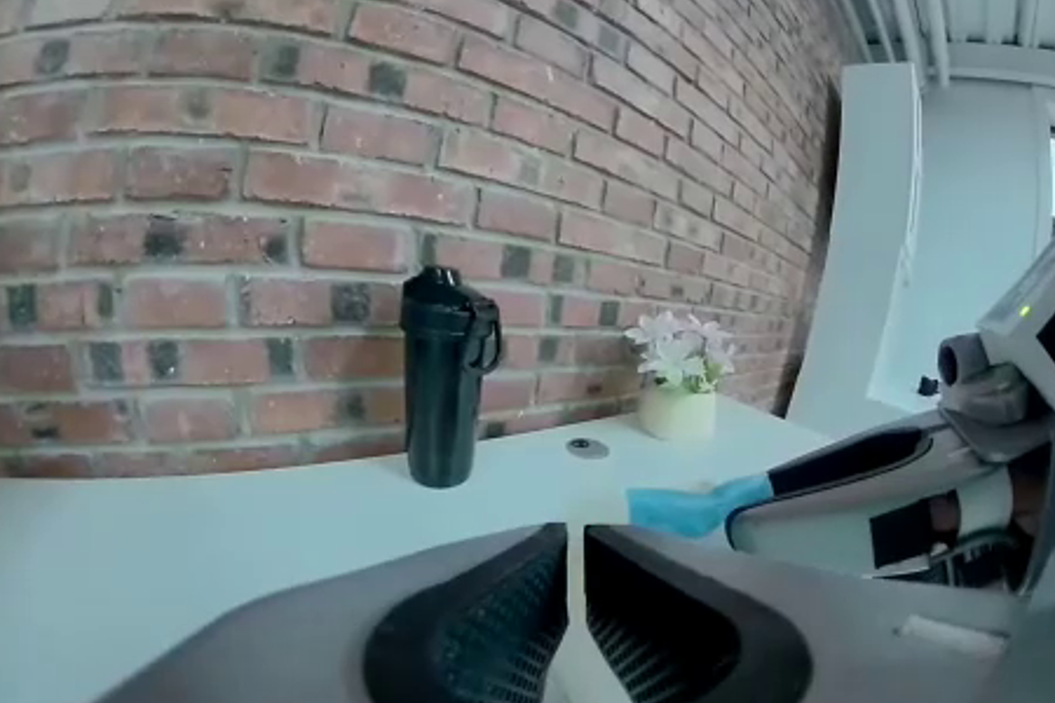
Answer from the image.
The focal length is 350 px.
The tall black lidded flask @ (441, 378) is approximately 7.3cm in width.
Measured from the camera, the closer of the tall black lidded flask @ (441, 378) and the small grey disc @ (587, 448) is the tall black lidded flask.
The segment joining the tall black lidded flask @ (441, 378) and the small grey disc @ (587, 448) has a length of 23.7cm.
